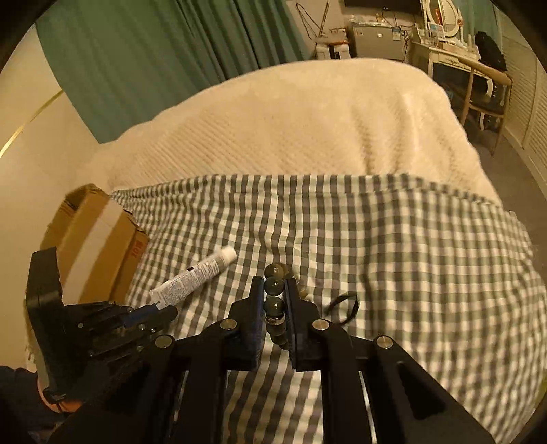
- Is distance camera to the surface at column 224, row 100 smaller than 53 centimetres? (yes/no)
- Yes
- Which is closer to where the photo was taken from, the surface at column 182, row 80 or the surface at column 287, row 96?
- The surface at column 287, row 96
- I need to know if the surface at column 432, row 350 is closer than 5.3 centimetres to the camera. (yes/no)
- No
